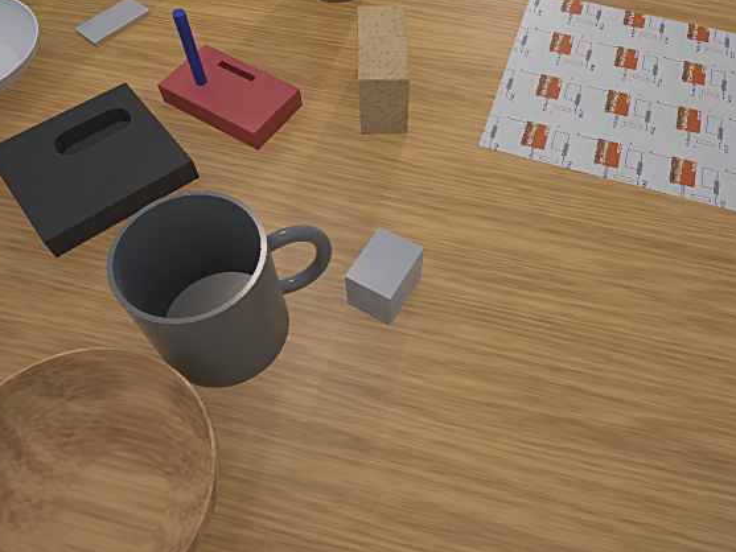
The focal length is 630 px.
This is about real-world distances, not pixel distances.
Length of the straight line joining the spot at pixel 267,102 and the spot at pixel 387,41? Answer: approximately 10.6 centimeters
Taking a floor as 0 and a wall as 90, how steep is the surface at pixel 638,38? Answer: approximately 0 deg
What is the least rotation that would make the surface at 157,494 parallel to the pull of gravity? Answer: approximately 90 deg
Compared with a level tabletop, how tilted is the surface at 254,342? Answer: approximately 90 deg
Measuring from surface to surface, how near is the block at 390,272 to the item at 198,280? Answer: approximately 1.3 centimeters
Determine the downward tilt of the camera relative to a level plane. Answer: approximately 60 deg
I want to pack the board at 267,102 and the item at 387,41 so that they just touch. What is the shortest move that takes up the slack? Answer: approximately 4.8 centimeters
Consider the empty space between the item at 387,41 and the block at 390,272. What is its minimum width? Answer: approximately 11.5 centimeters
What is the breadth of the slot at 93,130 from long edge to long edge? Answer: approximately 2.6 centimeters
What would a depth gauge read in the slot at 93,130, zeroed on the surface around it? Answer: approximately 1.5 centimeters
